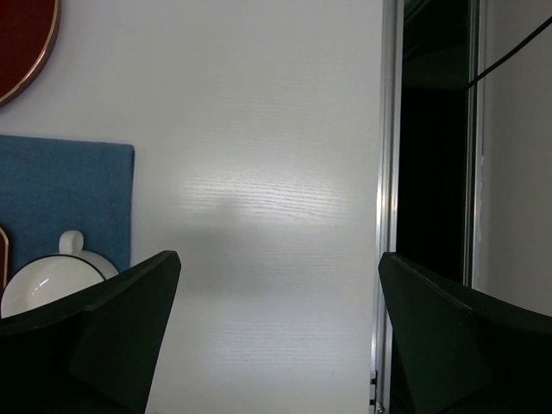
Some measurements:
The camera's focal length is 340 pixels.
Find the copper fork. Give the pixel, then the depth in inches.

I don't see the copper fork anywhere in the frame.

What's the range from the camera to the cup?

Maybe 13.8 inches.

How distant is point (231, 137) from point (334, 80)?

About 5.9 inches apart.

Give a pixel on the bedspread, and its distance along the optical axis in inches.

I can't tell, because I don't see any bedspread.

